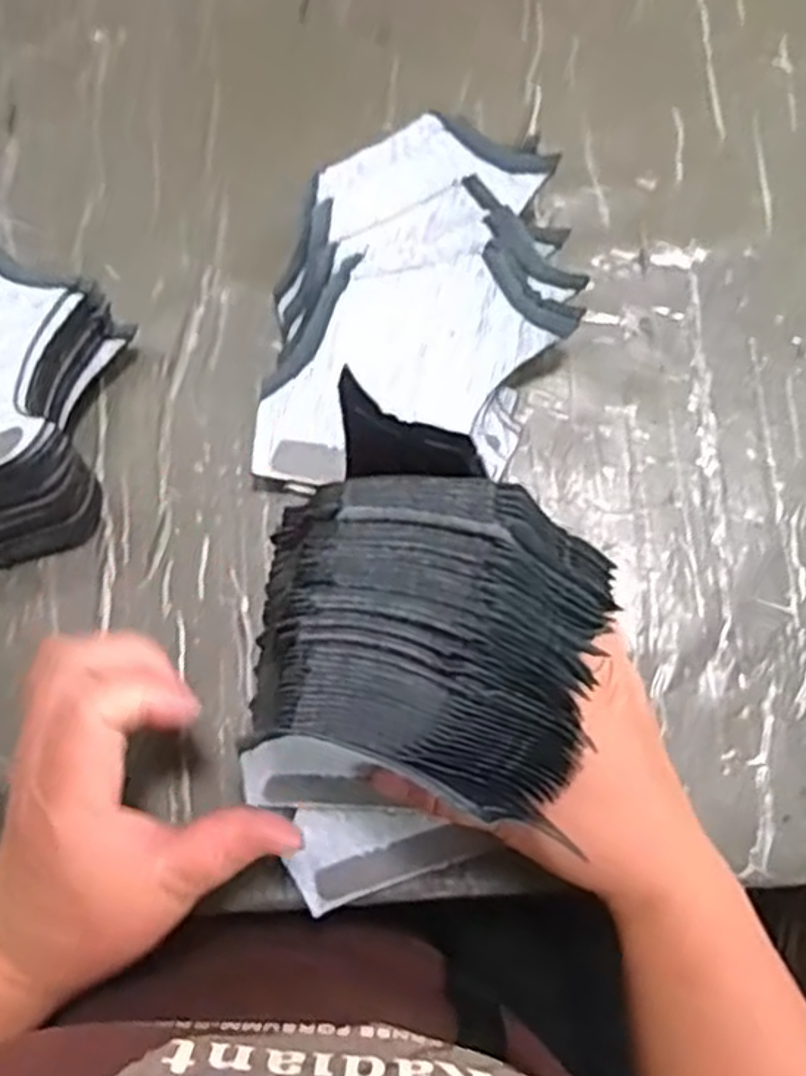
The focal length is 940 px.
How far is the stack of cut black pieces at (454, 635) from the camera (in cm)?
34.3
